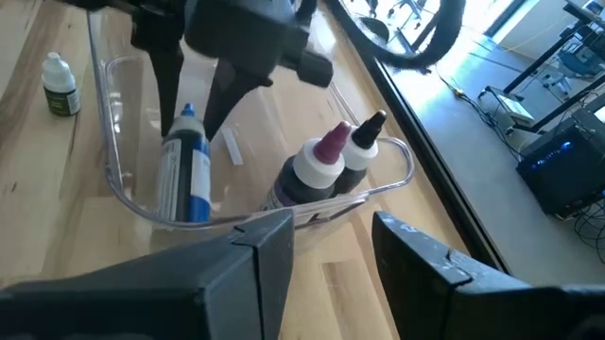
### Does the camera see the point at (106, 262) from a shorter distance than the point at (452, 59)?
Yes.

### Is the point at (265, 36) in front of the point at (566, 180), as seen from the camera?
Yes.

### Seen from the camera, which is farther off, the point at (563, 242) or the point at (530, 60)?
Looks like the point at (530, 60).

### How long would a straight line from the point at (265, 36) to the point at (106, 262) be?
Looks like 0.16m.

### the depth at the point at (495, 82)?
Approximately 3.48m.

